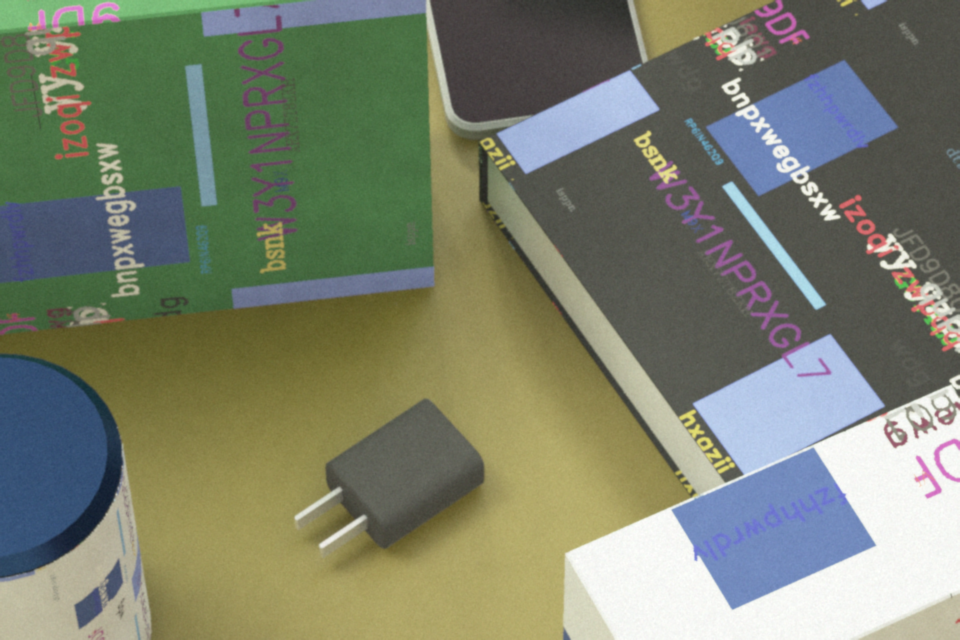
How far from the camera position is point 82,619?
107.4cm

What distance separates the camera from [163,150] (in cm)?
113.5

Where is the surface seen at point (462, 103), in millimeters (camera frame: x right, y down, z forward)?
(-6, -72, 1247)

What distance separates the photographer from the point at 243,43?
1.097 meters

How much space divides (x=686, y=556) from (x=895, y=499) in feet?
0.210

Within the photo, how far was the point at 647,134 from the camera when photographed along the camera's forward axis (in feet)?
3.962

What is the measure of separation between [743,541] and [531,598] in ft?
0.323

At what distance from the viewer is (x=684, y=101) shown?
1215 millimetres

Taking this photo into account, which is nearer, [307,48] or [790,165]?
[307,48]

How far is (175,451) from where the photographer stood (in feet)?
3.881

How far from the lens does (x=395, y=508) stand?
115.1cm

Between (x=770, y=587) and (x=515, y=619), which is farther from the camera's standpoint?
(x=515, y=619)

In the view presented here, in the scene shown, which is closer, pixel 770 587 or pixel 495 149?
pixel 770 587

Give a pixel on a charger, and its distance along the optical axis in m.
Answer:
[398,477], 1.157 m

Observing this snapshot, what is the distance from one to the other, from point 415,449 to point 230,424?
2.56 inches

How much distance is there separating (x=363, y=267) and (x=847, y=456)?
189 millimetres

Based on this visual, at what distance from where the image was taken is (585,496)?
1173mm

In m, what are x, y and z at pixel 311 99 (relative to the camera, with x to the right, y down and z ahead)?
(-0.051, -0.066, 1.123)
